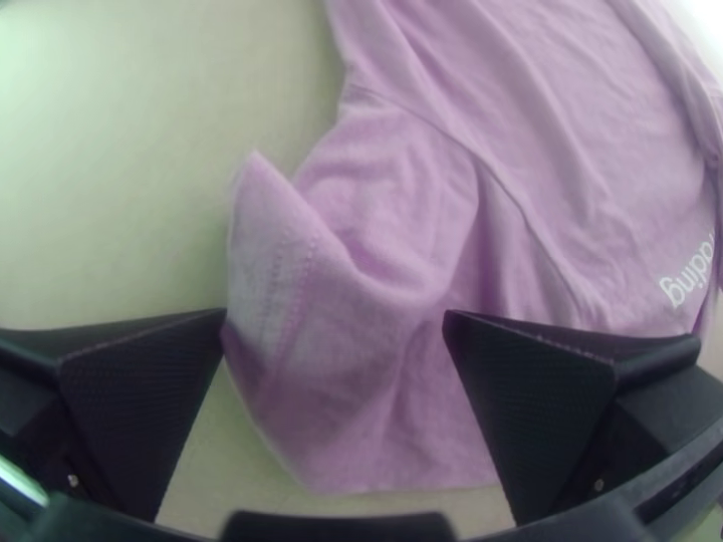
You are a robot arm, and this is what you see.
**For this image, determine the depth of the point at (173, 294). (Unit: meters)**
0.120 meters

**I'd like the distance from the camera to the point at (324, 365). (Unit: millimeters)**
90 millimeters

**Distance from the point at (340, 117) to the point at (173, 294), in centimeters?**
9.5 centimeters

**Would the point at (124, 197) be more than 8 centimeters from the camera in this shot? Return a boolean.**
true

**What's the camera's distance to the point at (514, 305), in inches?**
5.0 inches

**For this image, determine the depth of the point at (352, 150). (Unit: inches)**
4.2 inches

